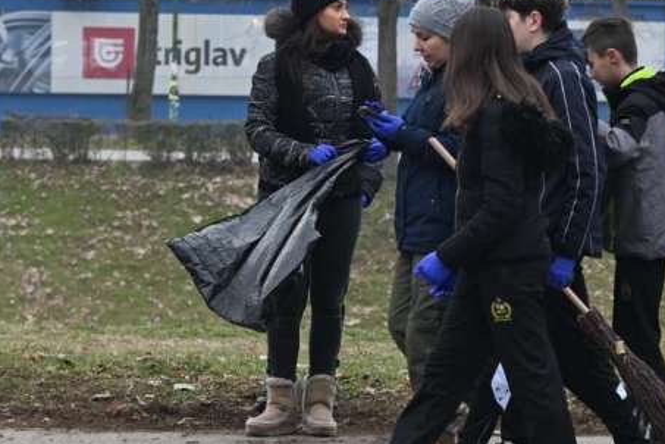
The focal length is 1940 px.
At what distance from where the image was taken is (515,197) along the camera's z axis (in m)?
6.48

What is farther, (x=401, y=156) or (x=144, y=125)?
(x=144, y=125)

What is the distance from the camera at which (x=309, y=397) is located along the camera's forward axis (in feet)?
27.7

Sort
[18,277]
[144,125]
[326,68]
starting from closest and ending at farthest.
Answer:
[326,68] → [18,277] → [144,125]

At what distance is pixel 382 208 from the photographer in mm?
23671

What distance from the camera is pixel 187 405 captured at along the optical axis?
29.9 ft

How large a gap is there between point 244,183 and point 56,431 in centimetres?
1665

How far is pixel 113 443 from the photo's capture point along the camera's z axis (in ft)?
27.1

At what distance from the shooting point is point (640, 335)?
25.3 ft

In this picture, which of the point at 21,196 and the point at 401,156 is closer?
the point at 401,156

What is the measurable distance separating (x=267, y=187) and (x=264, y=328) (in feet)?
1.99

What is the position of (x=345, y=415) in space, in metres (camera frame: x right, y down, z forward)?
(0.06, 0.88, 8.89)

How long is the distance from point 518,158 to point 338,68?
6.04 ft

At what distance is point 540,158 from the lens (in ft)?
21.4

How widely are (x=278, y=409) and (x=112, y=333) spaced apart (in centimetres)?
932

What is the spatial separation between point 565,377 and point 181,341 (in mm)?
7711

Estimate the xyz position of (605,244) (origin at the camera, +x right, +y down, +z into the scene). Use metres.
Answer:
(1.08, 0.09, 7.61)

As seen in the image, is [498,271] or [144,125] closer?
[498,271]

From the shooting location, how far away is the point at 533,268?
6.59 metres

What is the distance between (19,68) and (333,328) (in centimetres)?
3356

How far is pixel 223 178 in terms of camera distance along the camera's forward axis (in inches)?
999

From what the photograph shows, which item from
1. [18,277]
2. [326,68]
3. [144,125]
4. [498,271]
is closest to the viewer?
[498,271]

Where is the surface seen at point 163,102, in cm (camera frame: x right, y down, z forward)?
(-352, -250, 4094)
